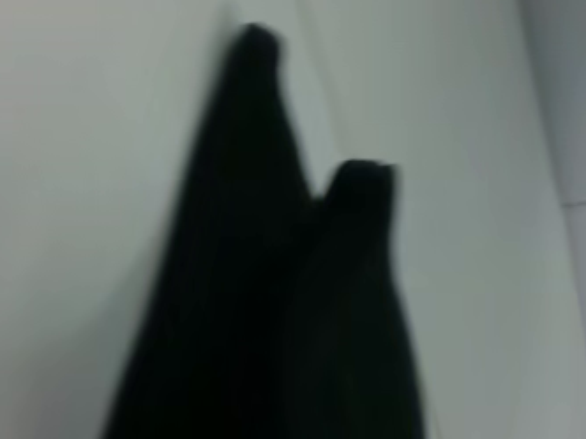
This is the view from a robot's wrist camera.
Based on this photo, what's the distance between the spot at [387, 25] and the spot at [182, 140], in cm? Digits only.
23.4
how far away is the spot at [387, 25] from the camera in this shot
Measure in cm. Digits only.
47.1
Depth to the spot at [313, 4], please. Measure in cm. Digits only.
37.3
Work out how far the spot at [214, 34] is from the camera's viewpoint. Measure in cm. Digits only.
28.6
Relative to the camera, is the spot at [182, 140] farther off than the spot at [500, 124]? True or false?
False.
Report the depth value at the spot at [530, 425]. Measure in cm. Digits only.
70.7
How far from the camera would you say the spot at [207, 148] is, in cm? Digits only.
26.8
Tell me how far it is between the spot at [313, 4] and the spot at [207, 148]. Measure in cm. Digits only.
12.2
